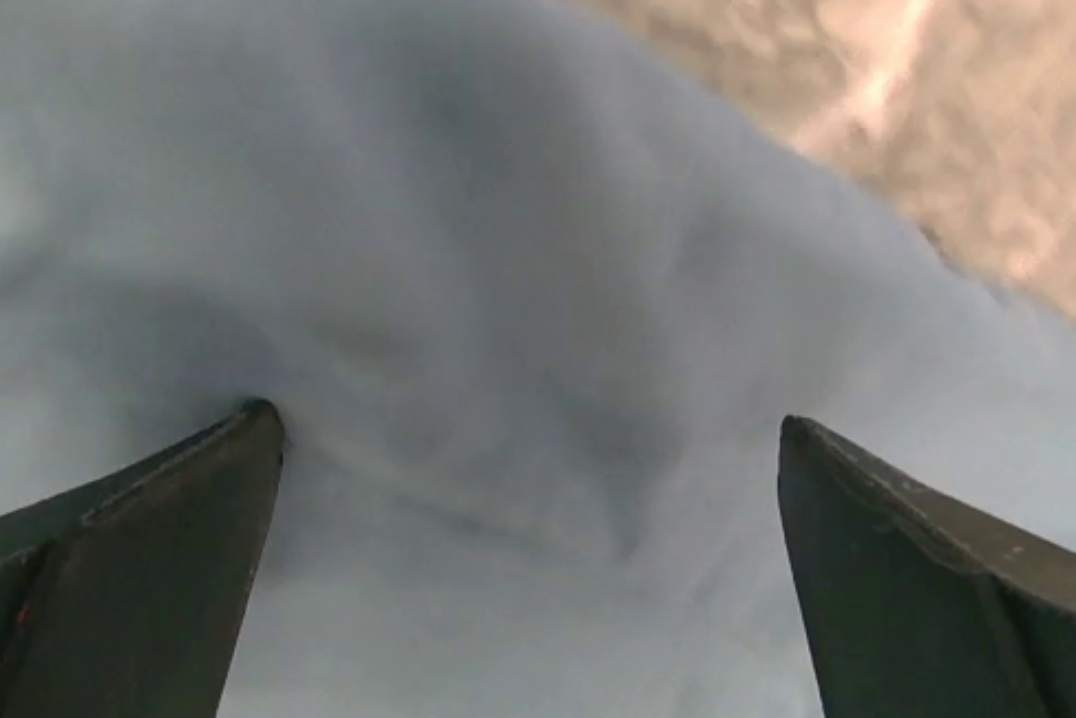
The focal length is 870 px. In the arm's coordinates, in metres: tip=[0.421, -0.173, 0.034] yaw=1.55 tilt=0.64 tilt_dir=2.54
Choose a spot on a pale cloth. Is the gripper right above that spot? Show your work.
Pale cloth: pixel (520, 235)
Spot straight below the gripper: (493, 389)
Error right in the image: about 0.005 m
Error up in the image: about 0.031 m
Image right, in the arm's axes = (cos(yaw), sin(yaw)) = (cos(1.55), sin(1.55)) = (0.021, 1.000)
Image up, in the arm's axes = (-sin(yaw), cos(yaw)) = (-1.000, 0.021)
Move = error right * image right + error up * image up = 0.005 * (0.021, 1.000) + 0.031 * (-1.000, 0.021) = (-0.031, 0.006) m
Target = tip + move = (0.421, -0.173) + (-0.031, 0.006) = (0.390, -0.167) m
Distance to move = sqrt((-0.031)^2 + 0.006^2) = 0.032 m
Lined up (within 0.02 m)? 0.032 >= 0.02, so no
